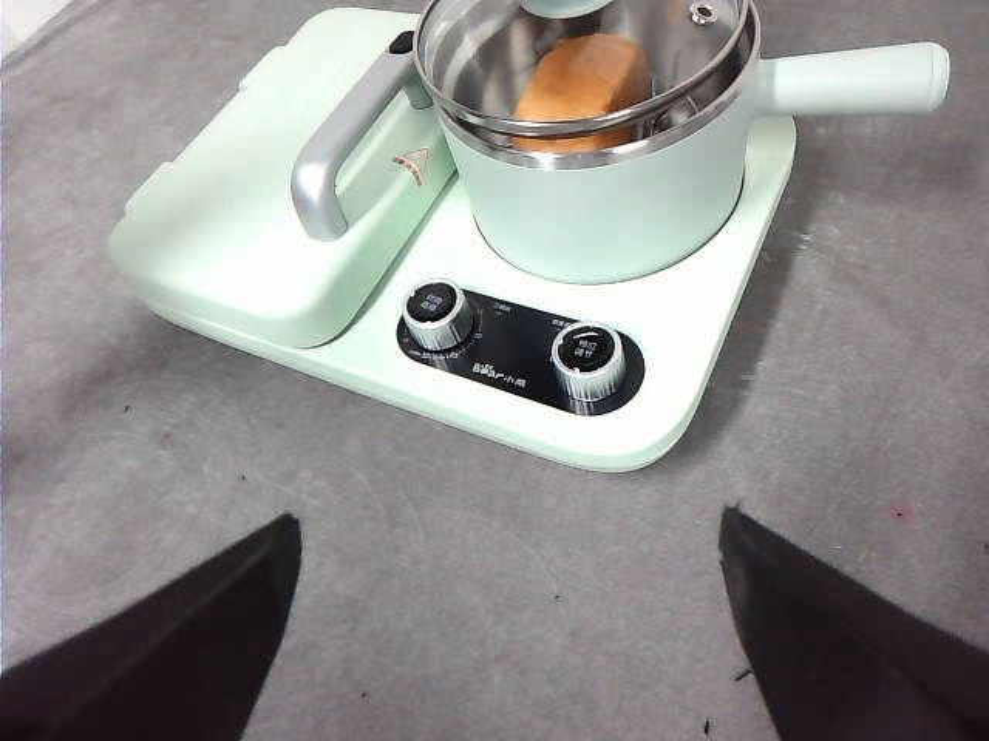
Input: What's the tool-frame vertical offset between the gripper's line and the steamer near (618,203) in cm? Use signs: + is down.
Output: -2.8
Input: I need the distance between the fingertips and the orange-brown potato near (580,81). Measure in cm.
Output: 25.7
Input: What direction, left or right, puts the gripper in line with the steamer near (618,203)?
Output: right
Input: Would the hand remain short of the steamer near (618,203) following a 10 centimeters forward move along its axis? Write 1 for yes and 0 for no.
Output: 1
